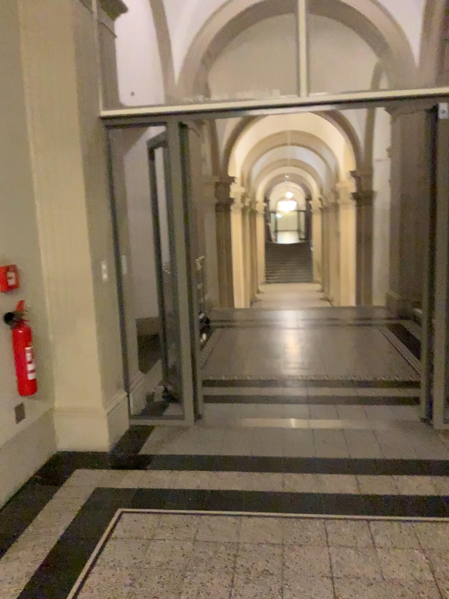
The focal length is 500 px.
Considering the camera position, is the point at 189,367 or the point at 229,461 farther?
the point at 189,367

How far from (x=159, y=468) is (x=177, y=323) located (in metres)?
1.03

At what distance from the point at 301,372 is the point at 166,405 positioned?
138 cm

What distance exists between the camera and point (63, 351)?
322cm

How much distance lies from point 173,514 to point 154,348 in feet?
7.97

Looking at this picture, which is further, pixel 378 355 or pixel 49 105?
pixel 378 355

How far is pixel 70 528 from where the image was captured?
2.41 meters

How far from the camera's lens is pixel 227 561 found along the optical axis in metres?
2.13

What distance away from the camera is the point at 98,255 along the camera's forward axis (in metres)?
3.31

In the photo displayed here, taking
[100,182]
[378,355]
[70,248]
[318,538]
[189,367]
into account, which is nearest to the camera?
[318,538]

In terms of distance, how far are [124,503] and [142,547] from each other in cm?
41

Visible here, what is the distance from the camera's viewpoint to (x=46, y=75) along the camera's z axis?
2.98 metres

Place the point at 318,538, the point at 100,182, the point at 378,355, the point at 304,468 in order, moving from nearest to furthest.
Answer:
the point at 318,538 < the point at 304,468 < the point at 100,182 < the point at 378,355

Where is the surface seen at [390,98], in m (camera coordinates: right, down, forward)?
(1.05, -1.27, 3.18)

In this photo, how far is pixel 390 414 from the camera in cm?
368

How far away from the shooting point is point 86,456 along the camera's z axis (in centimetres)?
319

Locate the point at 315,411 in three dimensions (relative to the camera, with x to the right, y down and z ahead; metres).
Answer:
(0.68, 0.86, 3.80)

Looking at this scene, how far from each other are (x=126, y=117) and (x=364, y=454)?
2.67 m

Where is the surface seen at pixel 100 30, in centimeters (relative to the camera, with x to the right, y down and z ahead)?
(-85, -182, 342)

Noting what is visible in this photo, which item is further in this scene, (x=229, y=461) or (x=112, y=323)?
(x=112, y=323)

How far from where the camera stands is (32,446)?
3010 millimetres

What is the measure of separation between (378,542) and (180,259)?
82.8 inches

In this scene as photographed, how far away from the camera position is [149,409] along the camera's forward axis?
12.9ft
